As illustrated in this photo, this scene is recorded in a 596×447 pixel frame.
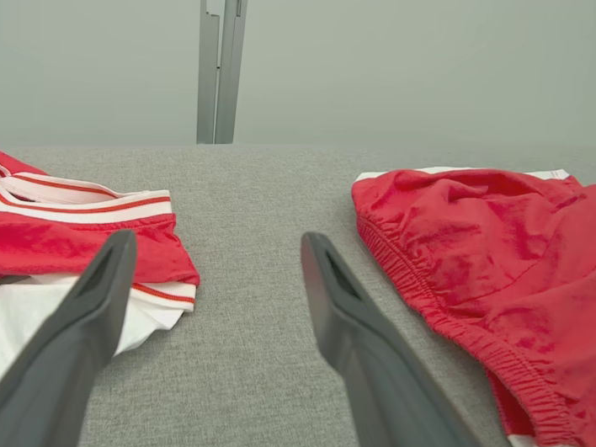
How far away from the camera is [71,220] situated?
231mm

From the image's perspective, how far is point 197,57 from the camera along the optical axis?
694mm

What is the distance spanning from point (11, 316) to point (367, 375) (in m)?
0.192

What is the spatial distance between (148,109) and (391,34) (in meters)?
0.459

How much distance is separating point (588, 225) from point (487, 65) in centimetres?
66.2

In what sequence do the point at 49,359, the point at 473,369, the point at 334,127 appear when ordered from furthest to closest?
the point at 334,127 > the point at 473,369 > the point at 49,359

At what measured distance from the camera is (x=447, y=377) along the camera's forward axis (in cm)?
24.3

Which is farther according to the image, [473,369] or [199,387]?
[473,369]

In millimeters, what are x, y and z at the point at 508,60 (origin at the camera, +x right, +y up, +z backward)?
(406, 322, -899)

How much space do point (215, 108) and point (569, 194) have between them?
0.567 metres

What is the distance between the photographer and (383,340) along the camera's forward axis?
7.8cm

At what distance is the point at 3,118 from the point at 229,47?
42.0 centimetres

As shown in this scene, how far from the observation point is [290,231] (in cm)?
32.4

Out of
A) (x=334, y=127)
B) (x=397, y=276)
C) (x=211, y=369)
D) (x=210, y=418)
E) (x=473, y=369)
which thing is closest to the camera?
(x=210, y=418)

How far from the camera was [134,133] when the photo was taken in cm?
72.5

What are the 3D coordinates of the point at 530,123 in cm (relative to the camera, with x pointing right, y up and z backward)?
(49.8, 21.9, -101.2)

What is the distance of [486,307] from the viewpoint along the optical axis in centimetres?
26.2

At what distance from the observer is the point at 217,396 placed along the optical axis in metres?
0.200

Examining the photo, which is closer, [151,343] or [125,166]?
[151,343]

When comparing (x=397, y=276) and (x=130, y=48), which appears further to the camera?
(x=130, y=48)

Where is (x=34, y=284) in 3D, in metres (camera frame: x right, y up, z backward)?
(-0.140, -0.034, -0.197)

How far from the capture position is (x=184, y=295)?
23.4 cm

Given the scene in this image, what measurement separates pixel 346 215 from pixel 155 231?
0.556 ft
